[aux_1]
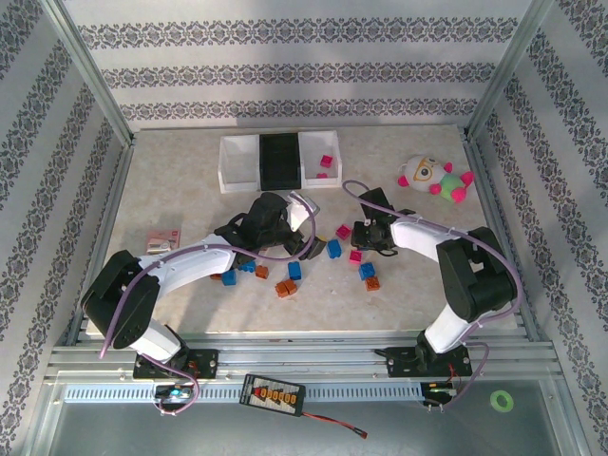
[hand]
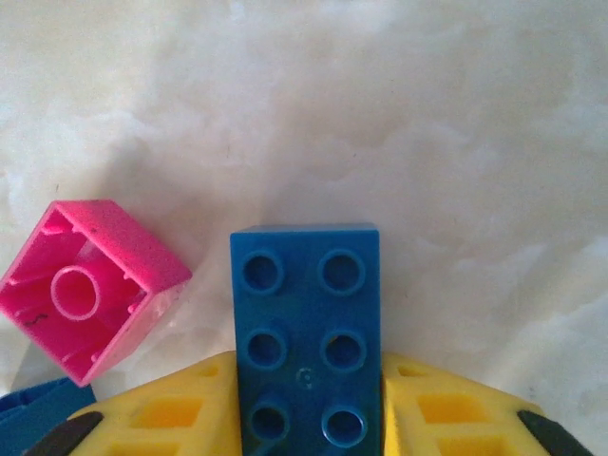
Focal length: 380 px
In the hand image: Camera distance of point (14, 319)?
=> Maybe 91 millimetres.
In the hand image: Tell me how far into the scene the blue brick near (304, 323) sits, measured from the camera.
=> Around 79 millimetres.
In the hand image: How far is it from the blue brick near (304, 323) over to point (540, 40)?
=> Close to 83 millimetres.
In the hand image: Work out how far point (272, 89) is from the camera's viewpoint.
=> Approximately 96 millimetres.
